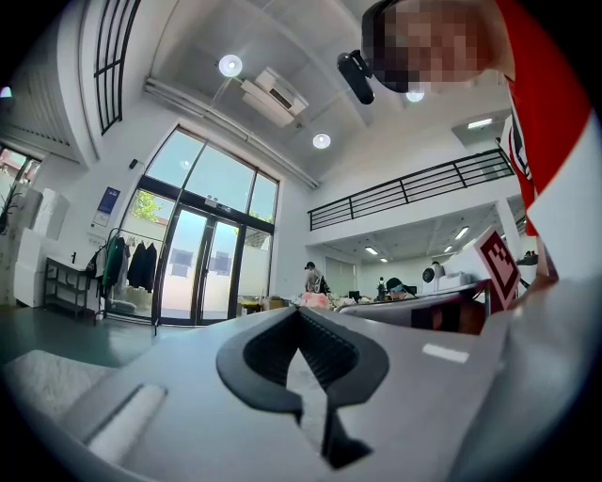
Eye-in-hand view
Operator: How far from the camera would you say the point at (178, 185) is in m?
Robot: 2.36
Operator: Could you estimate how far the point at (256, 202) is from the camera in m?
Robot: 3.95
Operator: Is the point at (415, 170) nearer to the camera than the point at (337, 175), or the other way round?
Robot: point at (415, 170)
Operator: How far from the camera would you say the point at (417, 138) is in m?
Robot: 2.92
